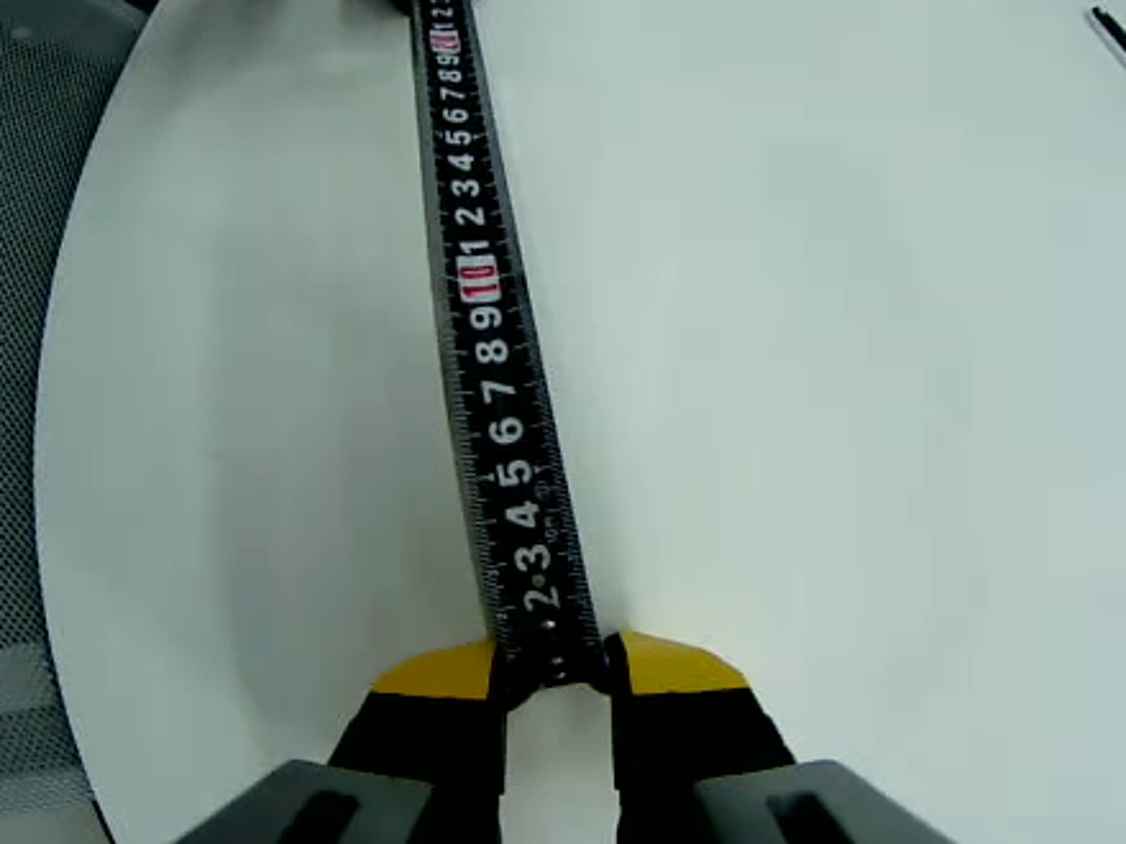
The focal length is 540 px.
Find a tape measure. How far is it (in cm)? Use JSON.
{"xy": [510, 461], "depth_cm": 11.6}
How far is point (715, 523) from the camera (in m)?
0.133
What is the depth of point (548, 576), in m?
0.109
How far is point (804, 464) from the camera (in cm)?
13.5
